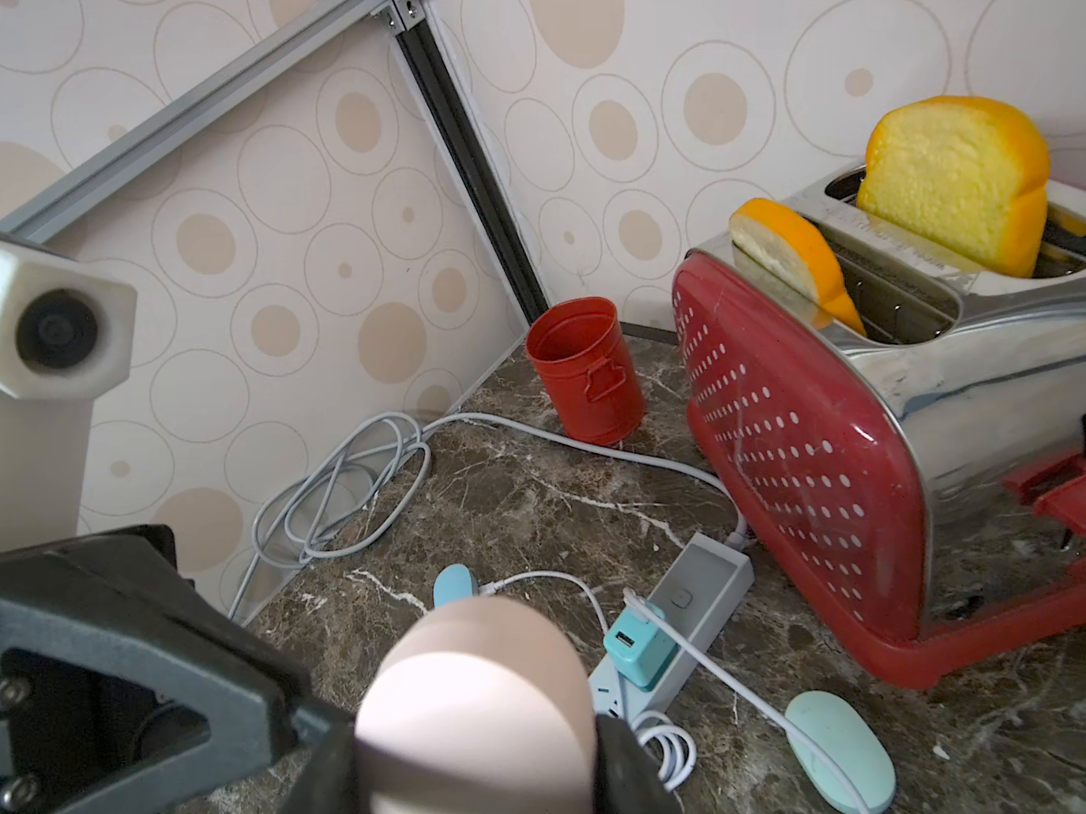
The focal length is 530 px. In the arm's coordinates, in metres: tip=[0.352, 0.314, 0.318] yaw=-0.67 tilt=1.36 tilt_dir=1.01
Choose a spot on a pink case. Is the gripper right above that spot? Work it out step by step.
Pink case: pixel (475, 749)
Spot straight below the gripper: (479, 751)
Error right in the picture ≈ 0.006 m
Error up in the picture ≈ -0.006 m
Picture right, in the arm's axes = (cos(yaw), sin(yaw)) = (cos(-0.67), sin(-0.67)) = (0.784, -0.621)
Picture up, in the arm's axes = (-sin(yaw), cos(yaw)) = (0.621, 0.784)
Move = error right × picture right + error up × picture up = 0.006 × (0.784, -0.621) + (-0.006) × (0.621, 0.784) = (0.001, -0.008) m
Target = tip + move = (0.352, 0.314) + (0.001, -0.008) = (0.353, 0.306) m
Distance to move = √(0.001² + (-0.008)²) = 0.008 m
Lined up (within 0.02 m)? 0.008 < 0.02, so yes
